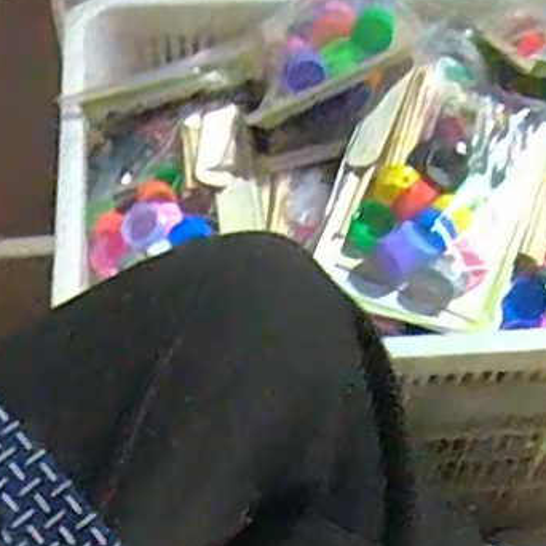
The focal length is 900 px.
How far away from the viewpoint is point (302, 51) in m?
0.709

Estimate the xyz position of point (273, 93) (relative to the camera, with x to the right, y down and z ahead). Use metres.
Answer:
(0.001, -0.131, 0.702)

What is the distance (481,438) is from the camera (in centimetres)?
69.9

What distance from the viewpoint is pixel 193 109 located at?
0.721 m

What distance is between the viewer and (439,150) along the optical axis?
0.664 metres

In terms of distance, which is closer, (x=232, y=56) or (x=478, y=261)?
(x=478, y=261)

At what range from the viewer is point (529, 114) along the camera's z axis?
68.2cm

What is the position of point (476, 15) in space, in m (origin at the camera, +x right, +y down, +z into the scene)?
(0.181, -0.224, 0.838)

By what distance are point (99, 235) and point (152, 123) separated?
10.2 cm

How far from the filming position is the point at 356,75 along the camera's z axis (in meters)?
0.688

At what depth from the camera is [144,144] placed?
2.402 ft

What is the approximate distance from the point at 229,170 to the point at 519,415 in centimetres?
28.8

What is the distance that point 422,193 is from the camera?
0.647 metres

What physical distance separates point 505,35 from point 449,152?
0.676 ft

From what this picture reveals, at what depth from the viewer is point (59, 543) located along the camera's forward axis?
37.9 cm

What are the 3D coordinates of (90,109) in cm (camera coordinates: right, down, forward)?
(-14.1, -12.4, 73.1)

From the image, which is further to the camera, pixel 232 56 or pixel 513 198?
pixel 232 56

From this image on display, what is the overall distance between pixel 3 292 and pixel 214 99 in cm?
43.5

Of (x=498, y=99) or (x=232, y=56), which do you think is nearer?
(x=498, y=99)

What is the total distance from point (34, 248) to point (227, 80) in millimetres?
376

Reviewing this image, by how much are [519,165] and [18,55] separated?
0.820m
